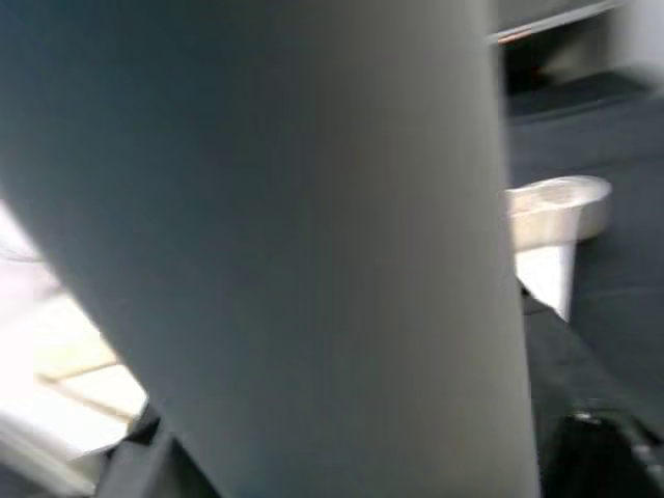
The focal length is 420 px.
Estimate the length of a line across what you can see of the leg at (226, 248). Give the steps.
Actual size ≈ 4.9 cm
Edge pixels: (40, 248), (509, 248)
Size in the image = 509 − 40 = 469 px
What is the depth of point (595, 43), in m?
0.742
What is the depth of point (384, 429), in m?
0.047
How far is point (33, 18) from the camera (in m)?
0.031
